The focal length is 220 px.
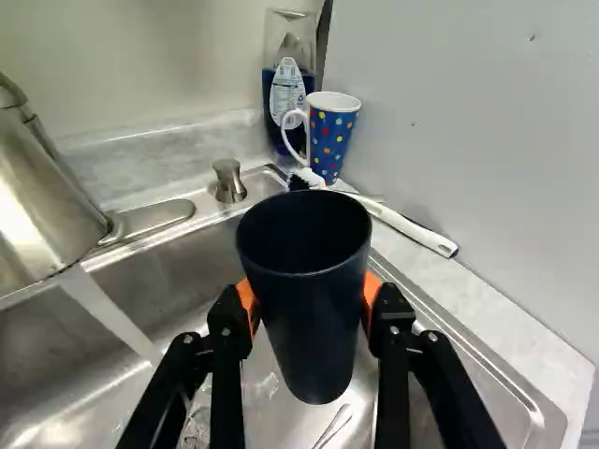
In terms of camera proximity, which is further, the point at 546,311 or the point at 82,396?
the point at 82,396

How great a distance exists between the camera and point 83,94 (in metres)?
0.280

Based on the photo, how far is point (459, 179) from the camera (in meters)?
0.301

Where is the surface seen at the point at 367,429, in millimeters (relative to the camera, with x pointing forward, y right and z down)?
(347, 93, 310)

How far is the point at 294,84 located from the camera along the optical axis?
36.2cm

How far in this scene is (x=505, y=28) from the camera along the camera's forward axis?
0.211 m

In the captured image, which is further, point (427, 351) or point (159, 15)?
point (159, 15)

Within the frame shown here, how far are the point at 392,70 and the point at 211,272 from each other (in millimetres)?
425

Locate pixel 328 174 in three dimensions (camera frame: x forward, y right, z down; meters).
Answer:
(0.419, 0.039, -0.110)

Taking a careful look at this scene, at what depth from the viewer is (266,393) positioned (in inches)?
14.99

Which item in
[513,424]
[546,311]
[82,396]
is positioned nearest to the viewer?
[513,424]

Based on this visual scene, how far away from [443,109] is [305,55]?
223 mm

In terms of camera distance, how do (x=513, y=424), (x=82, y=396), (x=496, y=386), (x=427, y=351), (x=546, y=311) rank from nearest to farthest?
(x=427, y=351), (x=513, y=424), (x=496, y=386), (x=546, y=311), (x=82, y=396)

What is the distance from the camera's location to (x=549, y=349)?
260mm

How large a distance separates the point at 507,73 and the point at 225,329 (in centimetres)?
34.9

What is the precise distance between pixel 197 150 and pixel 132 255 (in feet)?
0.666

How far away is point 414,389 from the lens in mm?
318

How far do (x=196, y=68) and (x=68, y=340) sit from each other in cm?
43.3

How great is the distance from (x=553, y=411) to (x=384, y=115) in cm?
41.3

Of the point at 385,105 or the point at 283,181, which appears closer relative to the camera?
the point at 385,105

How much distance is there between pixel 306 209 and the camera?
141 mm

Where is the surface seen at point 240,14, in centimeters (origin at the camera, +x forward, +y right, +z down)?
(32.9, -10.2, -33.0)

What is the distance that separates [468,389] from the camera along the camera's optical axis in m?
0.092
